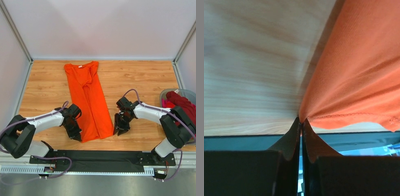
(1) Which way is the cloth near (373, 61) from the gripper, left or right?
Solution: right
